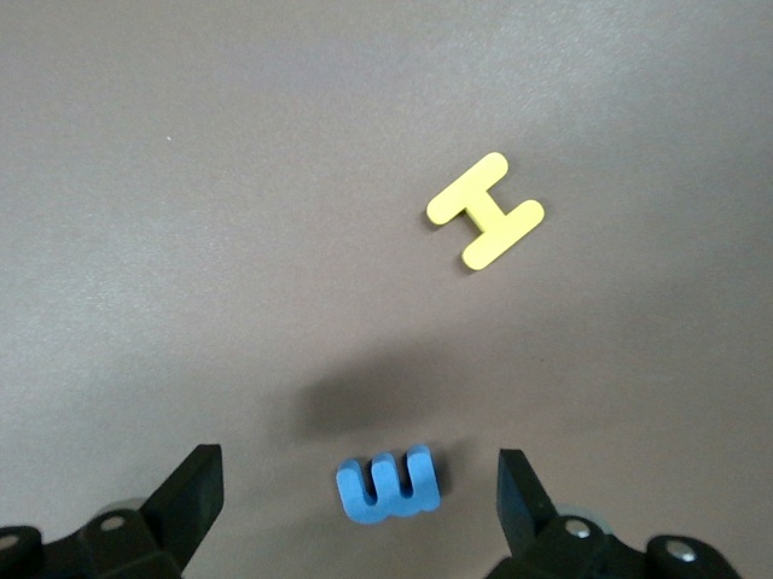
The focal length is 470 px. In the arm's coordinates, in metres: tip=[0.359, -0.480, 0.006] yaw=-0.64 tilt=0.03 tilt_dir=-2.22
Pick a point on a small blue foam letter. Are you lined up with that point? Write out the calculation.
Small blue foam letter: at (395, 501)
Where the gripper would land: (363, 453)
Error right in the picture ≈ 0.012 m
Error up in the picture ≈ -0.016 m
Picture right, in the arm's axes = (cos(yaw), sin(yaw)) = (cos(-0.64), sin(-0.64)) = (0.802, -0.597)
Picture up, in the arm's axes = (-sin(yaw), cos(yaw)) = (0.597, 0.802)
Move = error right × picture right + error up × picture up = 0.012 × (0.802, -0.597) + (-0.016) × (0.597, 0.802) = (0.000, -0.020) m
Target = tip + move = (0.359, -0.480) + (0.000, -0.020) = (0.359, -0.500) m
Length of the move = √(0.000² + (-0.020)²) = 0.02000 m
Lined up (within 0.02 m)? 0.02000 ≥ 0.02, so no
